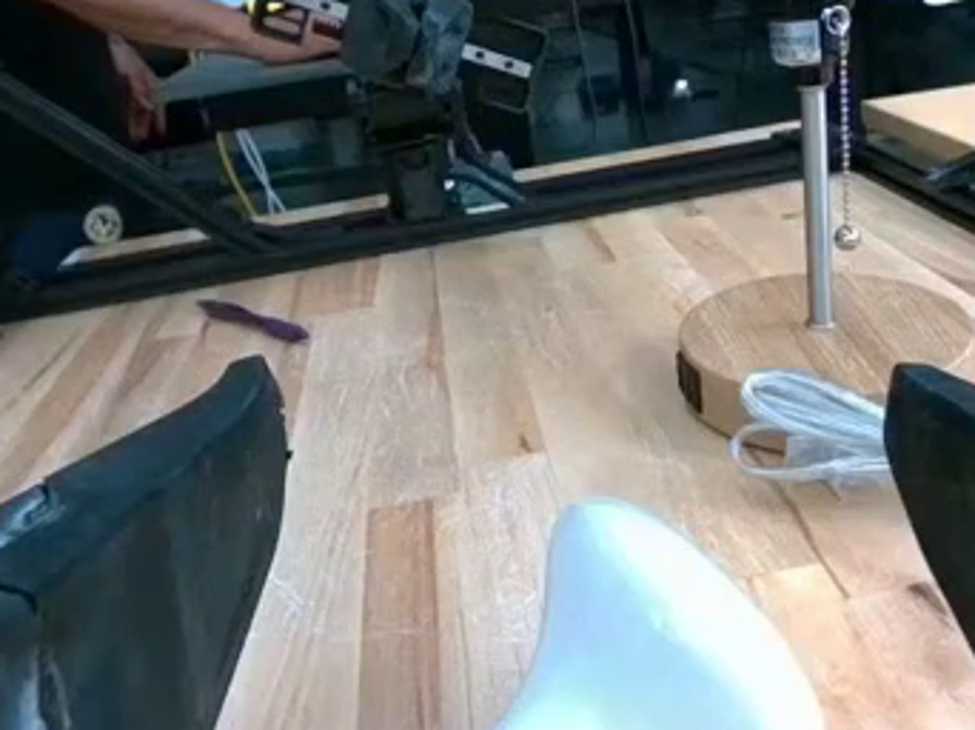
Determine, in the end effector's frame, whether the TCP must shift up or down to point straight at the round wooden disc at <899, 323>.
down

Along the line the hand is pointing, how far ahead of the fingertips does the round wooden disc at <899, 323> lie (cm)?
31.2

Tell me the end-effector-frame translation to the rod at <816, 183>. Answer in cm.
right 13.0 / down 6.7 / forward 31.2

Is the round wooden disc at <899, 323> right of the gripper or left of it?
right

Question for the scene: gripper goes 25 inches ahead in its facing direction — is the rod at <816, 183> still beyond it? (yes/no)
No.

